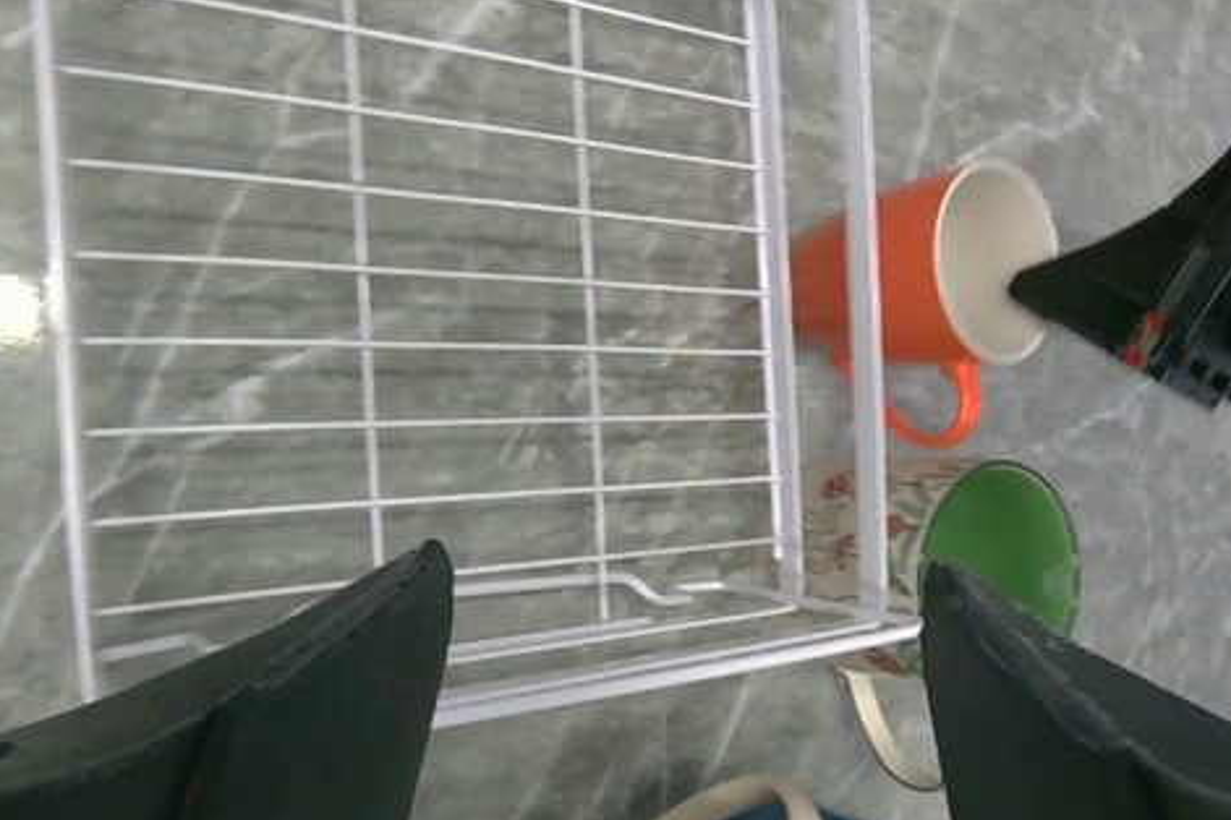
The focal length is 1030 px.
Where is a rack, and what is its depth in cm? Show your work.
Pixel: (411, 97)
Opposite edges: (47, 287), (788, 233)
Span in the image = √((788 - 47)² + (287 - 233)²) = 743 px
Physical span ≈ 28.5 cm
Distance from the camera = focal length · physical span / span in the image = 1030 · 28.5 / 743 = 39.5 cm
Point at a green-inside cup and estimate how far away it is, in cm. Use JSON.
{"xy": [1004, 528], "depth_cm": 46.7}
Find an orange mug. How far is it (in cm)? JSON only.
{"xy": [965, 228], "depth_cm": 43.6}
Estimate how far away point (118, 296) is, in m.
0.340
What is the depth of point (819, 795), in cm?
51.2
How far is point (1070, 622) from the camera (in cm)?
45.2
